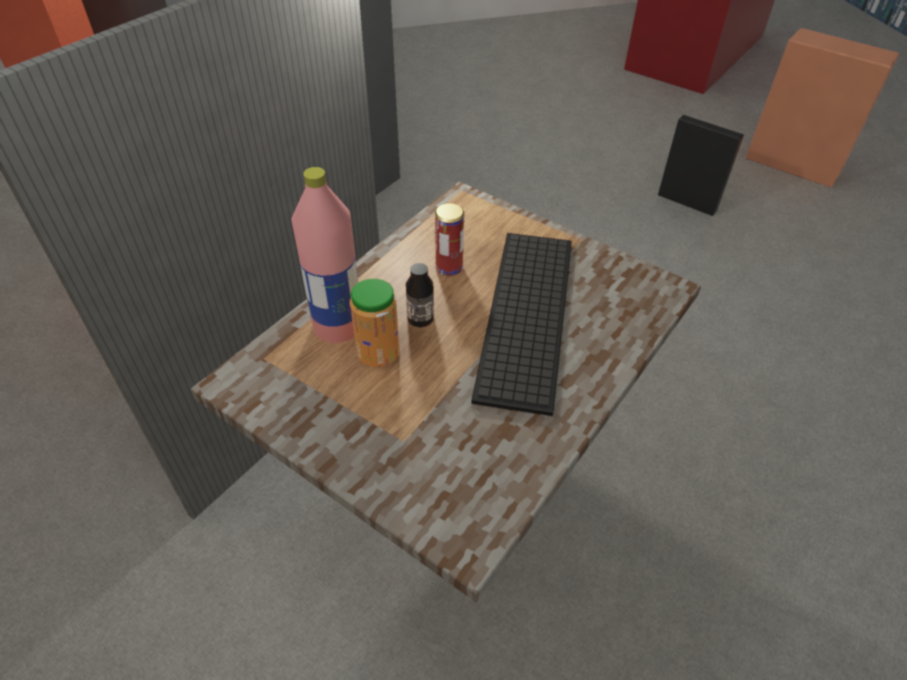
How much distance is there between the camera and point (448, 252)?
1.254 m

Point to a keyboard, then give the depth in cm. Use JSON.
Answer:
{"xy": [524, 327], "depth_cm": 119.2}

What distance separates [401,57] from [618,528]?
2.716 meters

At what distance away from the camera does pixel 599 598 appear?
160.4cm

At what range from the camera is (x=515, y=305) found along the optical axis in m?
1.225

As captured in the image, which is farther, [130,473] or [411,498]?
[130,473]

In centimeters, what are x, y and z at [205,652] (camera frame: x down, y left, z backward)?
(68.8, 54.8, -151.1)

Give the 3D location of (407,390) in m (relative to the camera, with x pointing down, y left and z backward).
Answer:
(0.082, 0.074, -1.110)

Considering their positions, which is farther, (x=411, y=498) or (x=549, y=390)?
(x=549, y=390)

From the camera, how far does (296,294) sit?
166.1cm

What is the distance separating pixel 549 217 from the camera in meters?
2.609

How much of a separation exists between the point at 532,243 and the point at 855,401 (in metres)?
1.279

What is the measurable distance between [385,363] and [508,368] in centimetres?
20.3

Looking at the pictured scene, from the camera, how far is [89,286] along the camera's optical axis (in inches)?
46.54

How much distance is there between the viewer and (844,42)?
253.1 cm

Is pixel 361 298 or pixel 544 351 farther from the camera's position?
pixel 544 351

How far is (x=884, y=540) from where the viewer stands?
1.712m

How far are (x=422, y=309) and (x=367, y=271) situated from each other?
0.190 m

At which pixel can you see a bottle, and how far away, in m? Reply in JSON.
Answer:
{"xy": [326, 258], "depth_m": 1.043}
